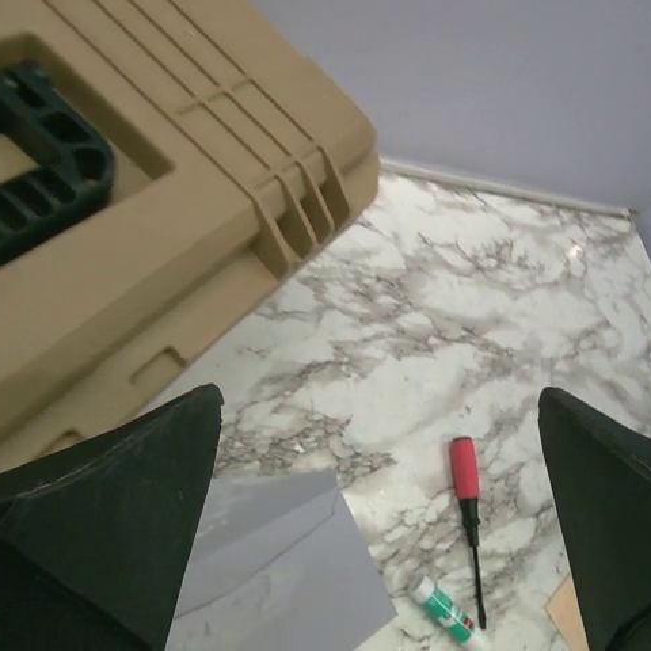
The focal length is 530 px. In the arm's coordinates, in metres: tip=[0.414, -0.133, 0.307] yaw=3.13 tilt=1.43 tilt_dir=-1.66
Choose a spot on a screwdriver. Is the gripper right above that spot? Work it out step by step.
Screwdriver: at (463, 457)
Where the gripper would land: (182, 544)
Offset right in the image: about 0.227 m
Offset up in the image: about 0.092 m
Image right, in the arm's axes = (cos(yaw), sin(yaw)) = (cos(3.13), sin(3.13)) = (-1.000, 0.012)
Image up, in the arm's axes = (-sin(yaw), cos(yaw)) = (-0.012, -1.000)
Move = offset right * image right + offset up * image up = 0.227 * (-1.000, 0.012) + 0.092 * (-0.012, -1.000) = (-0.228, -0.089) m
Target = tip + move = (0.414, -0.133) + (-0.228, -0.089) = (0.186, -0.222) m
Length of the move = sqrt((-0.228)^2 + (-0.089)^2) = 0.245 m
Lined up (within 0.02 m)? 0.245 >= 0.02, so no
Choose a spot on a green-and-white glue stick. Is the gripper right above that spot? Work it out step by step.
Green-and-white glue stick: at (423, 590)
Where the gripper would land: (182, 544)
Offset right in the image: about 0.187 m
Offset up in the image: about -0.022 m
Image right, in the arm's axes = (cos(yaw), sin(yaw)) = (cos(3.13), sin(3.13)) = (-1.000, 0.012)
Image up, in the arm's axes = (-sin(yaw), cos(yaw)) = (-0.012, -1.000)
Move = offset right * image right + offset up * image up = 0.187 * (-1.000, 0.012) + (-0.022) * (-0.012, -1.000) = (-0.187, 0.024) m
Target = tip + move = (0.414, -0.133) + (-0.187, 0.024) = (0.227, -0.109) m
Length of the move = sqrt((-0.187)^2 + 0.024^2) = 0.189 m
Lined up (within 0.02 m)? 0.189 >= 0.02, so no
